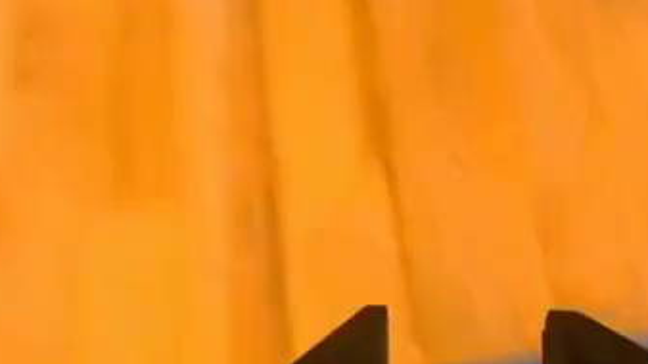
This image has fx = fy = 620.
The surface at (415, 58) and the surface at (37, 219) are 18 cm apart.
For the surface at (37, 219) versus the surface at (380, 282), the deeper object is the surface at (37, 219).
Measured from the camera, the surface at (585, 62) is 23 cm away.
